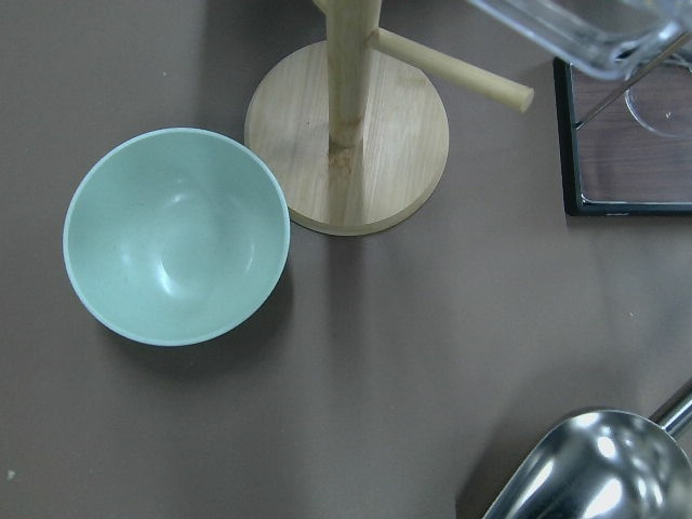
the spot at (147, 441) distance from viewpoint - 33.2 cm
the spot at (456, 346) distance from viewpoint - 34.9 cm
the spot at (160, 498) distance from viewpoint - 32.6 cm
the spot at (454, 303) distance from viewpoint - 35.4 cm
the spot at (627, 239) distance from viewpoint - 36.6 cm
